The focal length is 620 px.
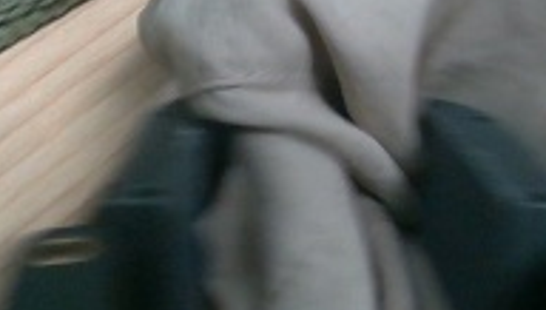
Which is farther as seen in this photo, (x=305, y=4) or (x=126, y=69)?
(x=126, y=69)

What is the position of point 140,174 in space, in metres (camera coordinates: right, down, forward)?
(-0.017, 0.003, 0.080)

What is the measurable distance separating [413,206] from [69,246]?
0.169 ft

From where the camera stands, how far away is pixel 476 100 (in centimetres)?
10.1

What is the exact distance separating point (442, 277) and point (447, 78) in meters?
0.033

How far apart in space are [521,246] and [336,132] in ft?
0.101

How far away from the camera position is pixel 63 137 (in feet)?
0.372

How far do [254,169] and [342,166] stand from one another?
0.014 m

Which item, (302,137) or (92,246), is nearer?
(92,246)

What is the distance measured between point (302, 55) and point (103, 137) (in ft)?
0.144

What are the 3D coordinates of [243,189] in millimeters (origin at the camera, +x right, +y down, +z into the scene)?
(-5, 5, 93)

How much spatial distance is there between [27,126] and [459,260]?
0.079m

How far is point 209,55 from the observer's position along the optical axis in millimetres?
90

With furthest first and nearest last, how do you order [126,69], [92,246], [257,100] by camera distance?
[126,69] > [257,100] > [92,246]

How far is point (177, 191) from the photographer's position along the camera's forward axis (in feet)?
0.254

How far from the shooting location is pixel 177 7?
9.1 centimetres

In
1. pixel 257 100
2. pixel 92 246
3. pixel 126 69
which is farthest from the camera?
pixel 126 69

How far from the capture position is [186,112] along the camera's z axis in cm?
9.4

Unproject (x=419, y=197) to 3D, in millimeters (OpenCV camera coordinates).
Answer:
(22, 7, 96)

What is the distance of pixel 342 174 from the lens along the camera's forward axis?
94 mm

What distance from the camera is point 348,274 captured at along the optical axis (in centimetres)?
8.8

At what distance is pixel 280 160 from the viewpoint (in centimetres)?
9.1

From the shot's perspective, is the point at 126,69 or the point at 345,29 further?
the point at 126,69
